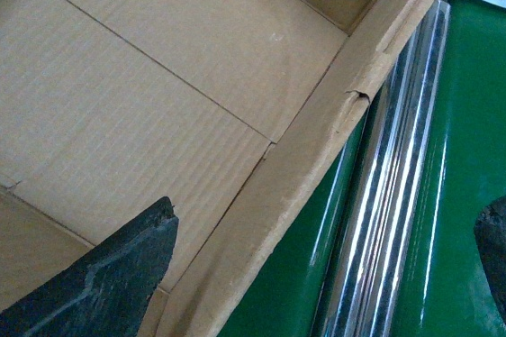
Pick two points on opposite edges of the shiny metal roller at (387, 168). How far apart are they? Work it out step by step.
Real size ≈ 6.5 cm
Edges: (361, 162), (420, 176)
Size in pixels = √((420 - 361)² + (176 - 162)²) = 61 px
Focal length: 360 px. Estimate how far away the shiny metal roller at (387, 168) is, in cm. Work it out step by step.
Distance = focal length × real size / size in pixels = 360 × 6.5 / 61 = 38.4 cm
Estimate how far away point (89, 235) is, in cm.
27.0
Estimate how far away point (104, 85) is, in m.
0.304
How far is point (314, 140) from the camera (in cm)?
15.3
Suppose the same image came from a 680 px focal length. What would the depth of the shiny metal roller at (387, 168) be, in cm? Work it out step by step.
Distance = focal length × real size / size in pixels = 680 × 6.5 / 61 = 72.5 cm
